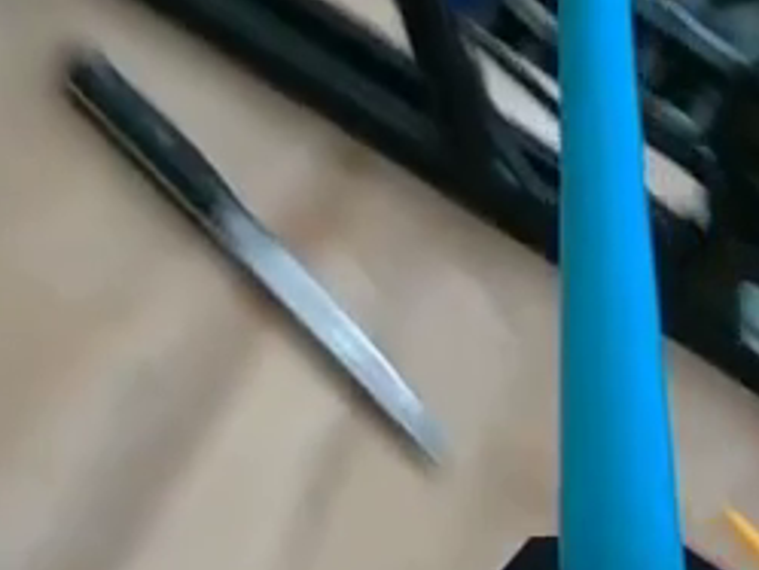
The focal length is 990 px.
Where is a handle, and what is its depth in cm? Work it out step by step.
Position in the image: (147, 138)
Edges: (70, 60), (221, 211)
Span in the image = √((221 − 70)² + (211 − 60)²) = 214 px
Actual span ≈ 8.9 cm
Depth = focal length × actual span / span in the image = 990 × 8.9 / 214 = 41.2 cm
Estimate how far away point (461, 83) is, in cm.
45.5
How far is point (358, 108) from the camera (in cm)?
46.3
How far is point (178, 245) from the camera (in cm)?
37.4
